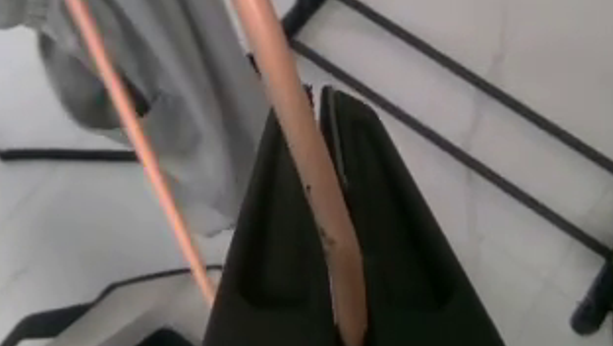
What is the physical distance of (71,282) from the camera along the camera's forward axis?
108.4 cm

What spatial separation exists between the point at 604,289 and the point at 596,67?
1.379ft

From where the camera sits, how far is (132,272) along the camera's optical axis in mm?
1087

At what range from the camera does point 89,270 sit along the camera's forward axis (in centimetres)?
108.8

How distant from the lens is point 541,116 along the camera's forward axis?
1182mm

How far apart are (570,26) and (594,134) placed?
224 millimetres

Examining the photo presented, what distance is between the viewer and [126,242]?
110.1 centimetres

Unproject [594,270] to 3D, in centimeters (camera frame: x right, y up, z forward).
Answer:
(48.0, -16.1, 111.0)

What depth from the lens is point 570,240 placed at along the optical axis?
44.26 inches

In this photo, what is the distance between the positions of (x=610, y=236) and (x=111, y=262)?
0.856 meters

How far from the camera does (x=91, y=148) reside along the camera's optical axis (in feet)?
3.750

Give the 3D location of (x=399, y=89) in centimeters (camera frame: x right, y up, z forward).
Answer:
(17.3, 15.9, 120.6)

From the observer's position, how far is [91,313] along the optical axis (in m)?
0.862

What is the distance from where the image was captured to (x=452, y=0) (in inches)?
49.83

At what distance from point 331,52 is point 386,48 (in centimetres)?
10.6

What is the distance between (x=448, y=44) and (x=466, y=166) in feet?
0.815

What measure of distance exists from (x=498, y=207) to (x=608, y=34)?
0.423m

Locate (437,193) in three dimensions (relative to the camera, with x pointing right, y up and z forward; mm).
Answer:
(227, -34, 1143)
